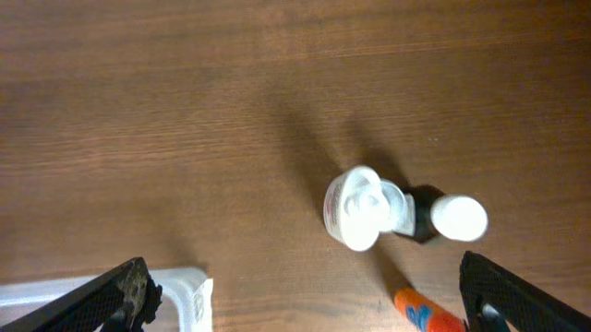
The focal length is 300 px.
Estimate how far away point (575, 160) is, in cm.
33.2
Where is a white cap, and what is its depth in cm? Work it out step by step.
Position in the image: (458, 213)
Edge pixels: (458, 195), (458, 240)
Size in pixels = 240 - 195 = 45 px
Physical size ≈ 3.1 cm
Distance = focal length × physical size / size in pixels = 300 × 3.1 / 45 = 20.7 cm
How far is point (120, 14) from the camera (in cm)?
33.7
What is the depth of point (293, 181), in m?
0.32
